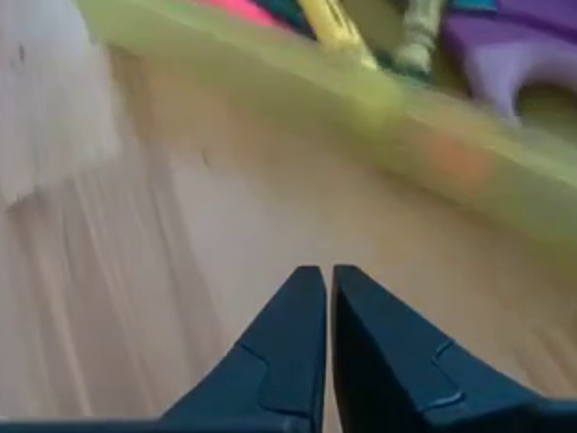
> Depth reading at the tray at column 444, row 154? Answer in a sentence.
Seen from the camera, the tray at column 444, row 154 lies at a depth of 128 millimetres.
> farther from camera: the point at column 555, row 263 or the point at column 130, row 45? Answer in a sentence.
Between the point at column 555, row 263 and the point at column 130, row 45, the greater distance from the camera belongs to the point at column 130, row 45.
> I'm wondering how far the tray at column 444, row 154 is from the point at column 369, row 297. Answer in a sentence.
Between the point at column 369, row 297 and the tray at column 444, row 154, the distance is 50 millimetres.
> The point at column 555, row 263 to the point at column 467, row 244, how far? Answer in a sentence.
The distance of the point at column 555, row 263 from the point at column 467, row 244 is about 18 millimetres.
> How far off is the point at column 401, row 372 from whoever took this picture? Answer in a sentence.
The scene depth at the point at column 401, row 372 is 67 millimetres.
